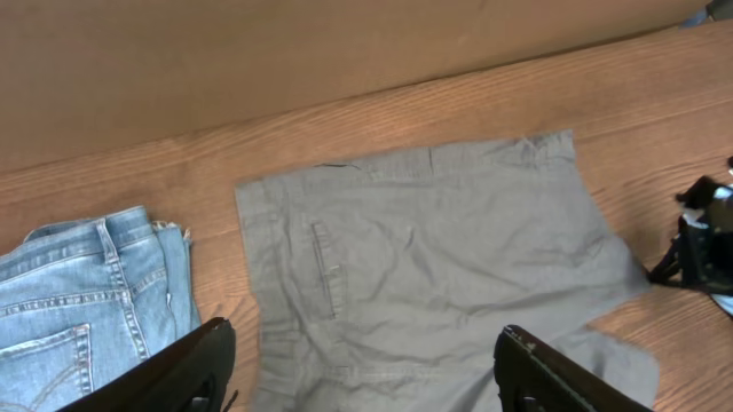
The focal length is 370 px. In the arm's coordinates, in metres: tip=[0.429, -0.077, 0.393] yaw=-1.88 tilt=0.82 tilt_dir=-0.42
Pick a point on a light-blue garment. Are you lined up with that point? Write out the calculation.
Light-blue garment: pixel (97, 307)
Where the gripper would land if lowered vertically: (327, 345)
Error right in the image ≈ -0.255 m
Error up in the image ≈ 0.035 m
Image right, in the arm's axes = (cos(yaw), sin(yaw)) = (cos(-1.88), sin(-1.88)) = (-0.304, -0.953)
Image up, in the arm's axes = (-sin(yaw), cos(yaw)) = (0.953, -0.304)
Move = error right × image right + error up × image up = -0.255 × (-0.304, -0.953) + 0.035 × (0.953, -0.304) = (0.111, 0.232) m
Target = tip + move = (0.429, -0.077) + (0.111, 0.232) = (0.540, 0.155) m
Length of the move = √(0.111² + 0.232²) = 0.257 m
Lined up (within 0.02 m)? 0.257 ≥ 0.02, so no
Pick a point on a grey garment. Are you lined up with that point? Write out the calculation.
Grey garment: pixel (420, 246)
Where the gripper would land if lowered vertically: (327, 345)
Error right in the image ≈ 0.125 m
Error up in the image ≈ 0.132 m
Image right, in the arm's axes = (cos(yaw), sin(yaw)) = (cos(-1.88), sin(-1.88)) = (-0.304, -0.953)
Image up, in the arm's axes = (-sin(yaw), cos(yaw)) = (0.953, -0.304)
Move = error right × image right + error up × image up = 0.125 × (-0.304, -0.953) + 0.132 × (0.953, -0.304) = (0.088, -0.159) m
Target = tip + move = (0.429, -0.077) + (0.088, -0.159) = (0.517, -0.236) m
Length of the move = √(0.088² + (-0.159)²) = 0.182 m
Lined up (within 0.02 m)? 0.182 ≥ 0.02, so no
